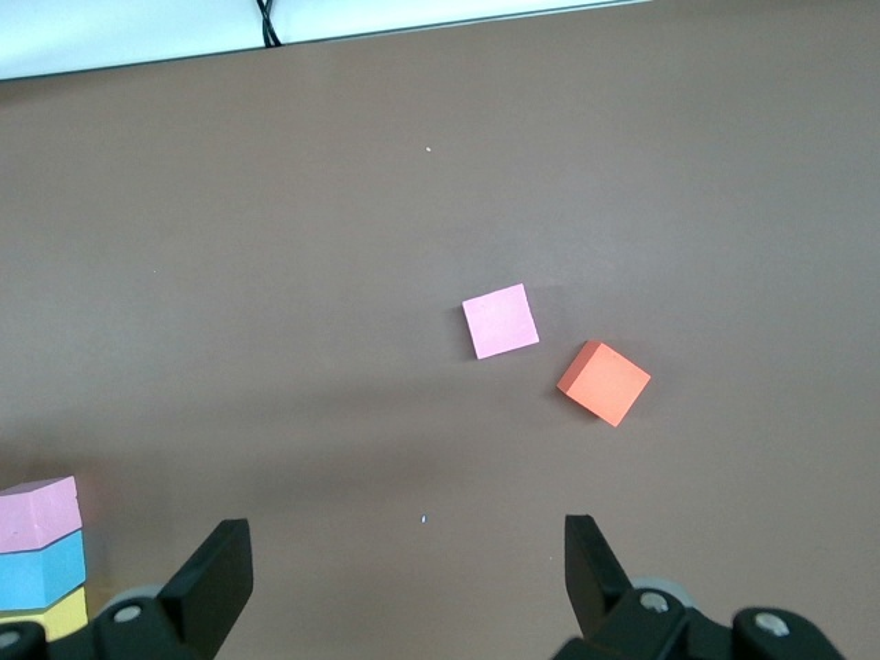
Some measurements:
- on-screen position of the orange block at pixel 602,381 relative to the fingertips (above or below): above
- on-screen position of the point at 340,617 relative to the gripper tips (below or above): below
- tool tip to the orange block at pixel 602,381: 39.5 cm
